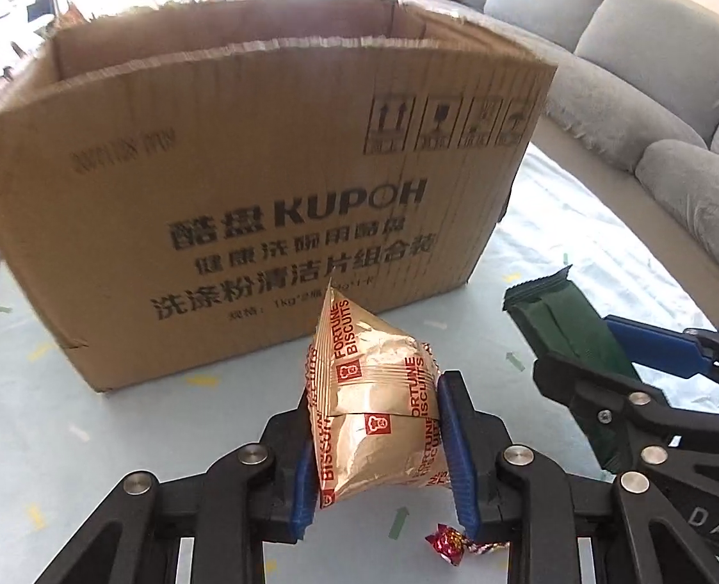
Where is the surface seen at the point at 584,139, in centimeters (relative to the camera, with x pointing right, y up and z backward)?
(54.2, 37.0, -79.0)

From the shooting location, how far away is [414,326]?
0.223 m

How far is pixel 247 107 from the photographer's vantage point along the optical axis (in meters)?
0.102

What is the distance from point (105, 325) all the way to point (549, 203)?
1.172 ft

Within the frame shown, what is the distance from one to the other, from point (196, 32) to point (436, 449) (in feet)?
0.792

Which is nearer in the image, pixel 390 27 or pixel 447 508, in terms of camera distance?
pixel 447 508

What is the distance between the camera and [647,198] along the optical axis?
0.706 meters

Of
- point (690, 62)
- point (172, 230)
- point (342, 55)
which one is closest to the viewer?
point (342, 55)

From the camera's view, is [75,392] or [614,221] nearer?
[75,392]

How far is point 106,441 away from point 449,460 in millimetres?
163

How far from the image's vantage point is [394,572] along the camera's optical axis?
5.27 inches

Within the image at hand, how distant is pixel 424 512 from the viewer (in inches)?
6.03

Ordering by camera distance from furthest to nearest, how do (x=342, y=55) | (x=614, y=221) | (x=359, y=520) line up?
(x=614, y=221) > (x=359, y=520) > (x=342, y=55)

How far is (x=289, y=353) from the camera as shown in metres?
0.203

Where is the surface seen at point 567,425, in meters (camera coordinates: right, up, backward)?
(0.113, -0.074, -0.186)

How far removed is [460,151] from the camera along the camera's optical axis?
0.151 meters

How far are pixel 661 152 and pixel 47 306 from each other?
997 mm

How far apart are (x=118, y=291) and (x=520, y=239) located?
274mm

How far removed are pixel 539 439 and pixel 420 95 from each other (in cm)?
17.3

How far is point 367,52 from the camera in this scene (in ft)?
0.338

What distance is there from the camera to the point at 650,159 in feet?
2.191

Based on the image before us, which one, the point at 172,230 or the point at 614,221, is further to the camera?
the point at 614,221

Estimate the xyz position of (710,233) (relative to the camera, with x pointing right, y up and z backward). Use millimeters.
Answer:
(709, 115, -557)
